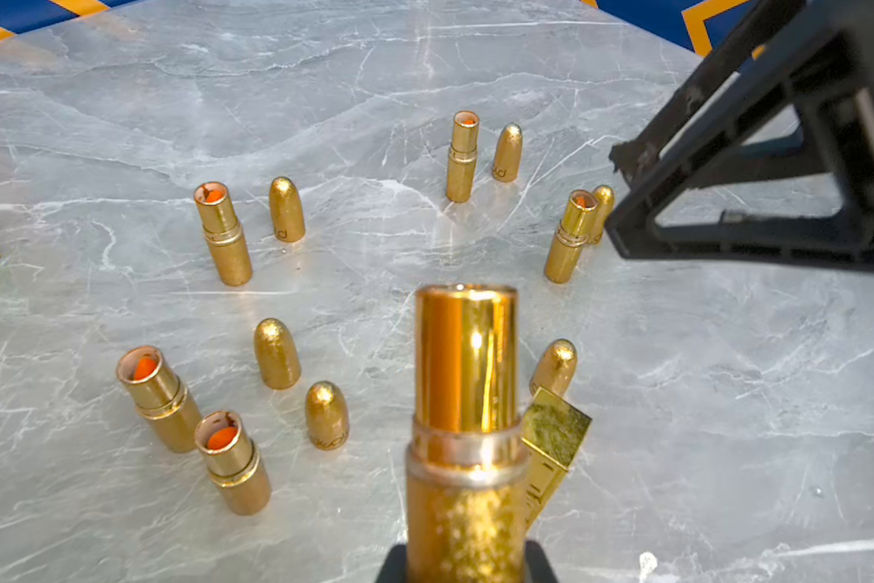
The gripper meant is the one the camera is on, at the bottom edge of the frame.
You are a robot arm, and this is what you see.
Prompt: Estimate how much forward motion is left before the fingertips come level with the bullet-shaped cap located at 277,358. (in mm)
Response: 141

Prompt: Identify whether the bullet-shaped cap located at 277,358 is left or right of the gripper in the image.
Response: left

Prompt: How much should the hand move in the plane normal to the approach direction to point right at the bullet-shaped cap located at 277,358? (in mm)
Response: 91 to the left; 56 down

